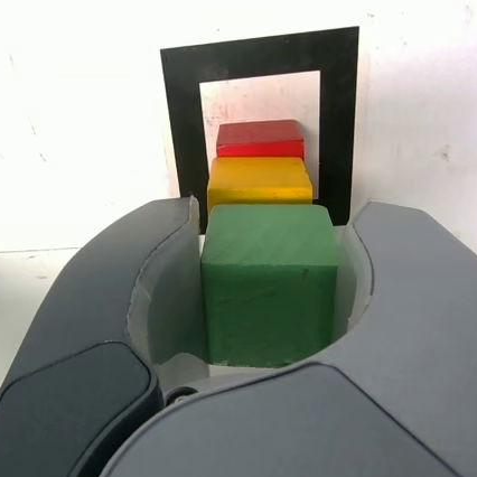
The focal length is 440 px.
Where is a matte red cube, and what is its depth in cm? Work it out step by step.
Location: (260, 138)
Opposite edges: (217, 137), (303, 139)
Size in the image = √((303 − 217)² + (139 − 137)²) = 86 px
True size ≈ 4.1 cm
Distance = focal length × true size / size in the image = 440 × 4.1 / 86 = 21.0 cm
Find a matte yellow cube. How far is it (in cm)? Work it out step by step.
Location: (240, 180)
Opposite edges: (208, 185), (308, 177)
Size in the image = √((308 − 208)² + (185 − 177)²) = 100 px
True size ≈ 4.0 cm
Distance = focal length × true size / size in the image = 440 × 4.0 / 100 = 17.6 cm
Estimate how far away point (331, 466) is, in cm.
5.1
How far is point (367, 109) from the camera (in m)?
0.225
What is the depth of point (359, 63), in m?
0.215
